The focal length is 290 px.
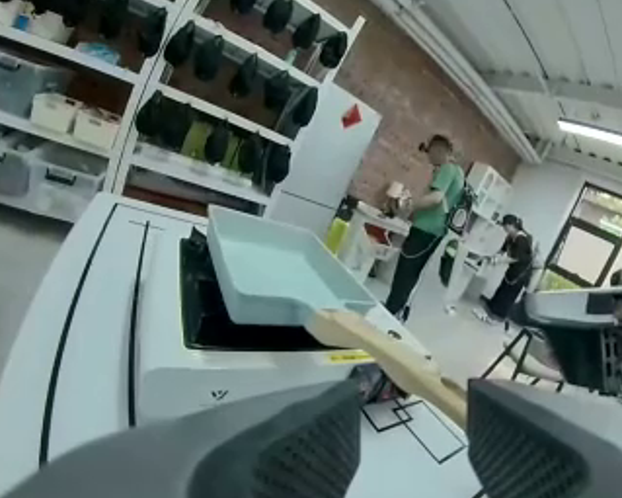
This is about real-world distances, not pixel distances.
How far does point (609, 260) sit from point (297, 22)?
419.9 cm

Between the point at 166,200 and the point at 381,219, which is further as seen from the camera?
the point at 381,219

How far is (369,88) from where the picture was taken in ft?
8.026

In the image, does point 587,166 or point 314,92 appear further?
point 587,166

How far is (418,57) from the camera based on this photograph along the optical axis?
8.013 feet

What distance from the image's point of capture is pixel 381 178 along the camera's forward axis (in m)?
2.906

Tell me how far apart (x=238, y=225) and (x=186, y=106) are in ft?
4.934

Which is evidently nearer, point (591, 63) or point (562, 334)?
point (562, 334)

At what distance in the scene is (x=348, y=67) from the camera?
7.541ft

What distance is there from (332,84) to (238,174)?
2.667 feet

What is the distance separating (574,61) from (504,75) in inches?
36.52

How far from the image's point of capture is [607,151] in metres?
2.197

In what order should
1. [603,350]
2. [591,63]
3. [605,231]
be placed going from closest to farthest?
[603,350] < [591,63] < [605,231]

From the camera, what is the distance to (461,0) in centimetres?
180.6

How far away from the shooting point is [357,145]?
79.55 inches

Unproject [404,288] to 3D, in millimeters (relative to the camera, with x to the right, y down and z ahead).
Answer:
(696, 304, 2147)

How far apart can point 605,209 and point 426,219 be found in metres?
2.915

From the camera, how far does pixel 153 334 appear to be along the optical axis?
0.746 feet

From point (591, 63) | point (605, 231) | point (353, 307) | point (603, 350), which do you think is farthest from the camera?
point (605, 231)

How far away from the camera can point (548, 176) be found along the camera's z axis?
3.033 meters

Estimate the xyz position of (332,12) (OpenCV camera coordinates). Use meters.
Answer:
(0.050, -1.898, 2.031)

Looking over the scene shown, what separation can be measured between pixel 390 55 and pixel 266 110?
146.8cm

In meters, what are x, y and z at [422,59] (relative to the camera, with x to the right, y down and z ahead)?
(0.990, -1.905, 2.461)
